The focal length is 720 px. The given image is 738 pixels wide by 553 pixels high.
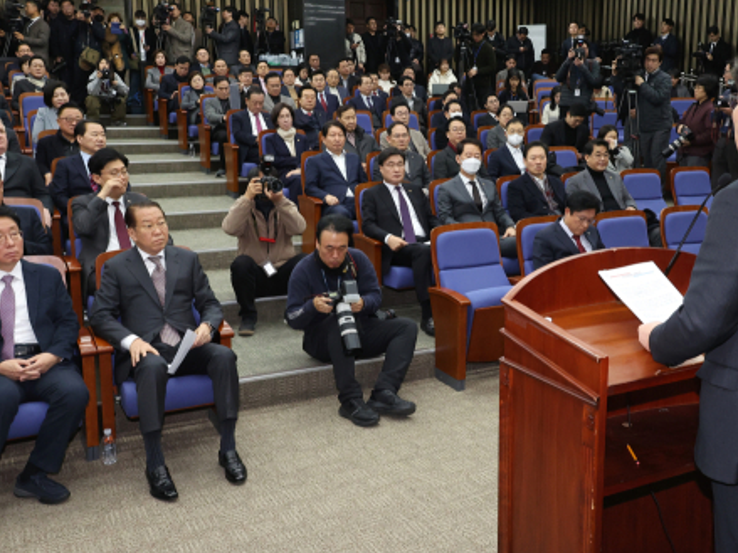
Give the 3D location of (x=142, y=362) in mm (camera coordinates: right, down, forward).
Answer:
(-862, 326, 2784)

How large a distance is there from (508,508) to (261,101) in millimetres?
5257

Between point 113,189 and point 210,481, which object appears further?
point 113,189

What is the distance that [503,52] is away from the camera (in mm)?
10372

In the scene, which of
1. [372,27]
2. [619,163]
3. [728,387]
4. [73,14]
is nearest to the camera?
[728,387]

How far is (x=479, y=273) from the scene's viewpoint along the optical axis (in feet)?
12.7

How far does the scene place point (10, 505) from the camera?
2.68 meters

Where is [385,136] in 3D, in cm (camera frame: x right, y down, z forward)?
(14, -113, 583)

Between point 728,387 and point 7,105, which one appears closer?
point 728,387

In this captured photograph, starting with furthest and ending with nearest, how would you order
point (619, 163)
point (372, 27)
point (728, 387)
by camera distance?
point (372, 27), point (619, 163), point (728, 387)

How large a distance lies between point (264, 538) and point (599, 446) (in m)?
1.44

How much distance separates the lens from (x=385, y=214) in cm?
444

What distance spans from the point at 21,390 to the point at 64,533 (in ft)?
1.84

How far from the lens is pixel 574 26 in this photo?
857 cm

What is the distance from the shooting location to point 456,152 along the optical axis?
18.8 ft

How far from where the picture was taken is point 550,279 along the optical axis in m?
1.65

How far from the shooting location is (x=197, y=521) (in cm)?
253

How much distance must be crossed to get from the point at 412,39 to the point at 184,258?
326 inches

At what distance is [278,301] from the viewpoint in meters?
4.30

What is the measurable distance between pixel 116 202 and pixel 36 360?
3.98 feet

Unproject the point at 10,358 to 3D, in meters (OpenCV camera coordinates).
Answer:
(-1.34, 0.31, 2.76)

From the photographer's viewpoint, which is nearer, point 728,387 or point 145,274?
point 728,387

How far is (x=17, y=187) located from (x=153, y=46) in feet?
19.4
